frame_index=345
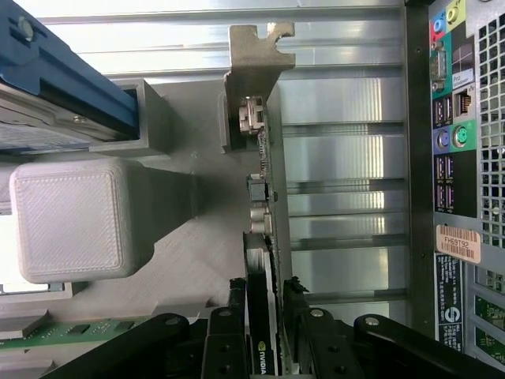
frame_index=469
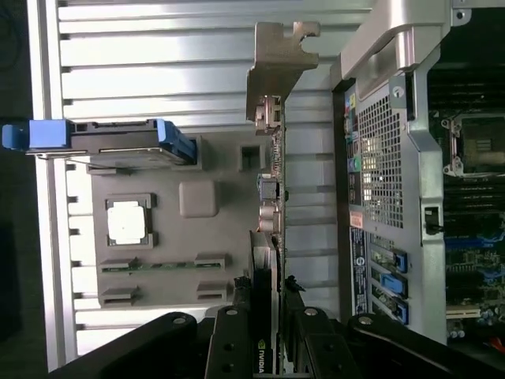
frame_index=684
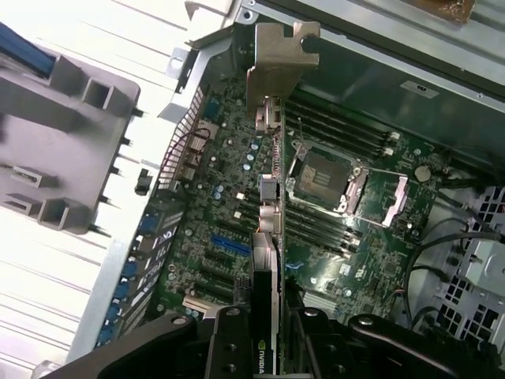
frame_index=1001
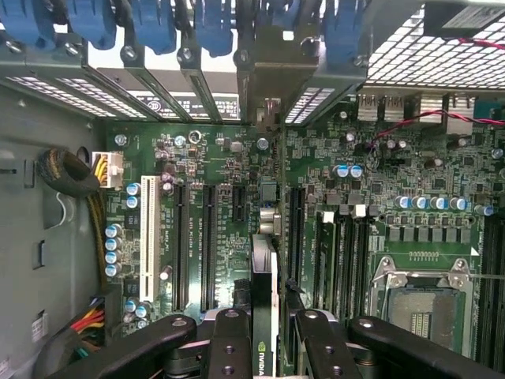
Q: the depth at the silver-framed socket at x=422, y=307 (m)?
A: Looking through the camera, the silver-framed socket at x=422, y=307 is about 0.226 meters away.
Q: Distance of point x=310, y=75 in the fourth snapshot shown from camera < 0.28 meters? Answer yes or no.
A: yes
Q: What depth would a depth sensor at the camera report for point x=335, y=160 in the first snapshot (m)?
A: The depth of point x=335, y=160 in the first snapshot is 0.217 meters.
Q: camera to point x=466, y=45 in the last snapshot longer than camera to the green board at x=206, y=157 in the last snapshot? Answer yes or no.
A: no
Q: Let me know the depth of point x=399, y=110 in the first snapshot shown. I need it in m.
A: The scene depth at point x=399, y=110 in the first snapshot shown is 0.214 meters.
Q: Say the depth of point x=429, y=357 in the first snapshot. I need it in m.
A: Point x=429, y=357 in the first snapshot appears at a camera distance of 0.080 meters.
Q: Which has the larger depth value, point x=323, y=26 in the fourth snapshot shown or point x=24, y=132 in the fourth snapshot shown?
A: From the camera's viewpoint, the farther of point x=323, y=26 in the fourth snapshot shown and point x=24, y=132 in the fourth snapshot shown is point x=24, y=132 in the fourth snapshot shown.
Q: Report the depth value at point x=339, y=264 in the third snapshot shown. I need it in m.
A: The camera is separated from point x=339, y=264 in the third snapshot shown by 0.384 meters.
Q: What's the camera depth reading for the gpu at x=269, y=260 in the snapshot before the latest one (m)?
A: The camera is separated from the gpu at x=269, y=260 in the snapshot before the latest one by 0.136 meters.
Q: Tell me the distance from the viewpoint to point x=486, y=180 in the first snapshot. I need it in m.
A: Point x=486, y=180 in the first snapshot appears at a camera distance of 0.157 meters.
